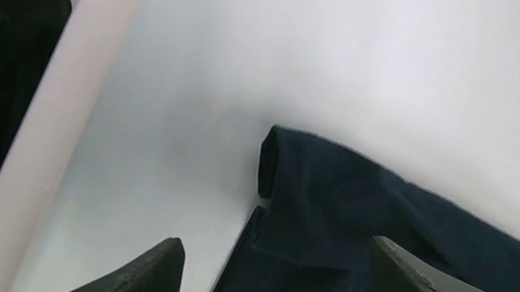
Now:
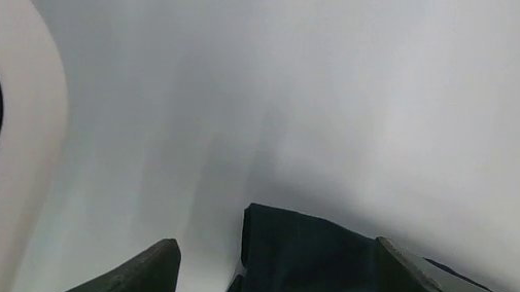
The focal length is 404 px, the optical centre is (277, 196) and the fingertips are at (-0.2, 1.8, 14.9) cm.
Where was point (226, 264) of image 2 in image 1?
[242, 201]
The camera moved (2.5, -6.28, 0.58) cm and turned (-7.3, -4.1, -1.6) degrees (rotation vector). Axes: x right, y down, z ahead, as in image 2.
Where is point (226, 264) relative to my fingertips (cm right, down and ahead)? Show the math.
In image 1: (242, 201)
Lens distortion: small
Corrected for the turn = (242, 201) rotated by (7.3, 4.1, 1.6) degrees = (271, 149)
Parallax in y = 149 − 264 = -115 px
Pixels from centre = 149 − 196 = -47 px
Depth = (focal length × move down − pixels from centre × move ahead) / parallax = (404 × (-6.28) − (-47) × 0.58) / (-115) = (-2537.12 − (-27.26)) / (-115) = -2509.86 / (-115) = 21.8 cm
Right of the camera = (x − centre x) × depth / focal length = (226 − 277) × 21.8 / 404 = -2.8 cm
Down from the camera = (y − centre y) × depth / focal length = (264 − 196) × 21.8 / 404 = 3.7 cm
Offset = (right, down, depth) − fingertips = (-2.8, 3.7, 21.8) − (-0.2, 1.8, 14.9) = (-2.6, 1.9, 6.9) cm
Would closing now pinch that exact spot? no
